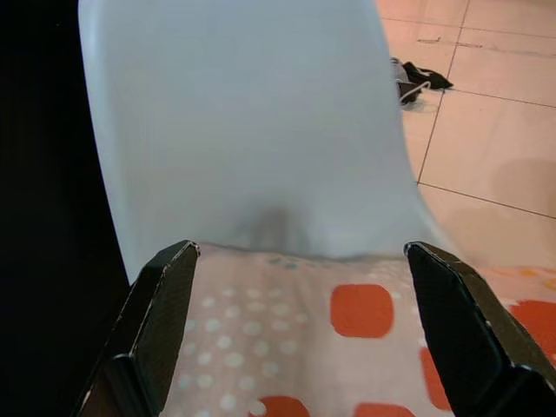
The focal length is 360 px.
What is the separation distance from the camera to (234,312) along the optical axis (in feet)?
1.030

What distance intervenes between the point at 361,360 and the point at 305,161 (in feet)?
0.710

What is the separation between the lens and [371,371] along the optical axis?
27.8 centimetres

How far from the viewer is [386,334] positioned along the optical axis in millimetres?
300

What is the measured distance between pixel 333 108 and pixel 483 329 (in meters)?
0.346

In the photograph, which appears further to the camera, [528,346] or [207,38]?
[207,38]

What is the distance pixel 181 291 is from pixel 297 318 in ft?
0.754

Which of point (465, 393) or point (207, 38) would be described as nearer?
point (465, 393)

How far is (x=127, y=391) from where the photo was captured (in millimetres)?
69

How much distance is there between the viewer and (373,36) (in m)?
0.368

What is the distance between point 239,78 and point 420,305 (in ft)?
0.985

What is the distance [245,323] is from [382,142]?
260 mm

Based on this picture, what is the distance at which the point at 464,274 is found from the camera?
8.4 centimetres

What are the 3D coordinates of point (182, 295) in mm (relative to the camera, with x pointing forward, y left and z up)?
(100, 27, -25)

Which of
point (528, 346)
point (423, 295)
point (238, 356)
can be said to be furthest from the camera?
point (238, 356)

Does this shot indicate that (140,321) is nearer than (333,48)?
Yes

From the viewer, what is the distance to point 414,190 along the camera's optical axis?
18.19 inches

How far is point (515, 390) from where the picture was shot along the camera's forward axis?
6.6cm

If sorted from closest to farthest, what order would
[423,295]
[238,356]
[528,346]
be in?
1. [528,346]
2. [423,295]
3. [238,356]

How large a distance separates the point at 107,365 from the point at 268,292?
0.273 meters

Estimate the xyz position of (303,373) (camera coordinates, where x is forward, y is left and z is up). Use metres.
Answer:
(0.276, -0.018, -0.130)

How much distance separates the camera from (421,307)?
104 mm

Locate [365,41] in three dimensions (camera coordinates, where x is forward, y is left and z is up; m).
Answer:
(0.369, -0.089, 0.174)
